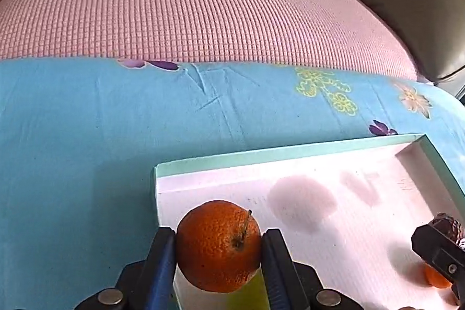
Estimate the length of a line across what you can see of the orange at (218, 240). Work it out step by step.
True span ≈ 3.4 cm
Endpoints: (218, 200), (218, 291)
Span in the image = 291 - 200 = 91 px
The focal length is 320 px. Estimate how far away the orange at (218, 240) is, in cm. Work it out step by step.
Distance from the camera = focal length * true span / span in the image = 320 * 3.4 / 91 = 12.0 cm
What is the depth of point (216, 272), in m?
0.107
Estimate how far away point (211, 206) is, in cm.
12.0
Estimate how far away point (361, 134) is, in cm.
30.2
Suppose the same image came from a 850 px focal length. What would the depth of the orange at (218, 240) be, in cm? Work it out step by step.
Distance from the camera = focal length * true span / span in the image = 850 * 3.4 / 91 = 31.8 cm
